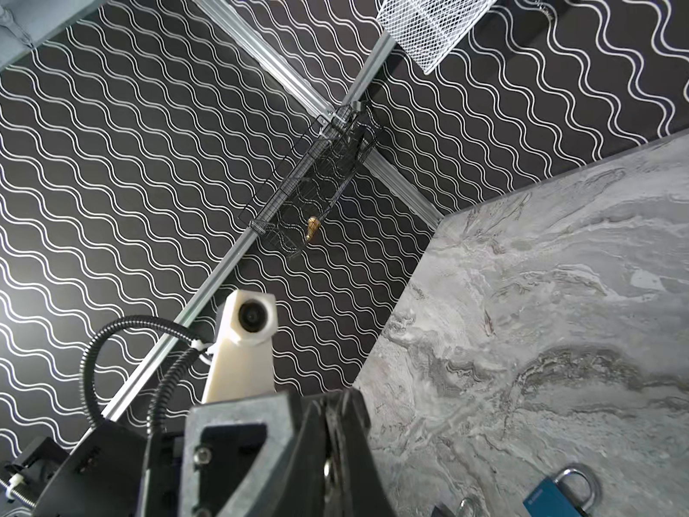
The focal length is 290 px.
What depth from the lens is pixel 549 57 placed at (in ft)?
1.48

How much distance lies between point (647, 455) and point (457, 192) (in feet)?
2.00

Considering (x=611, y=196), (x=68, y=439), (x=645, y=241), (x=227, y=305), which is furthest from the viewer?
(x=68, y=439)

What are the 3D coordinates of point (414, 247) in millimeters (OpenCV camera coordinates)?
(204, -32, 867)

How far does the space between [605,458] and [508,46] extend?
52.5 centimetres

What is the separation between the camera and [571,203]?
481 millimetres

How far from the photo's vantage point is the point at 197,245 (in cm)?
63.4

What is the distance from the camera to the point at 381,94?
67.4 cm

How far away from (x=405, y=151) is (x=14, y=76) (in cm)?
85.0

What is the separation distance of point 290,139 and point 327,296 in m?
0.40

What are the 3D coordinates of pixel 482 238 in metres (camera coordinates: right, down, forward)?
(0.289, -0.042, 0.620)

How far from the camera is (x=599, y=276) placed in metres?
0.37

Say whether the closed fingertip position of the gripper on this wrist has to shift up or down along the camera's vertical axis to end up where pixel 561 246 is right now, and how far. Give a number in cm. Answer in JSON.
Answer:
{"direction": "up", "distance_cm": 6.6}

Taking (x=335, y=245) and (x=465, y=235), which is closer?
(x=465, y=235)

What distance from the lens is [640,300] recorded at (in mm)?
323

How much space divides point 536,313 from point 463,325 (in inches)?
4.79

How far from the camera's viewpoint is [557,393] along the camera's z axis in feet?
1.09

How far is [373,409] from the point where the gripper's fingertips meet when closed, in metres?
0.52

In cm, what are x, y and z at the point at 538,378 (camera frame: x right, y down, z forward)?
(23.1, 13.3, 35.9)

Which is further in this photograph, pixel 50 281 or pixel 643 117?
pixel 50 281

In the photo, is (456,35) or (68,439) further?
(68,439)

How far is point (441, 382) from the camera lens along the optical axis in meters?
0.47

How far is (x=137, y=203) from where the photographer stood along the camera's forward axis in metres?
0.60

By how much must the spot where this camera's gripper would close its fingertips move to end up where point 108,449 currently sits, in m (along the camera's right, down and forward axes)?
(-0.147, 0.067, 0.087)

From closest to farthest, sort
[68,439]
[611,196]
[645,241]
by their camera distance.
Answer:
[645,241]
[611,196]
[68,439]

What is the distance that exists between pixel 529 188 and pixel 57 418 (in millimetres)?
984

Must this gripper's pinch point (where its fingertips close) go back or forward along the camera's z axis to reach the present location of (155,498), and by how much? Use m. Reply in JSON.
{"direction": "forward", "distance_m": 0.037}
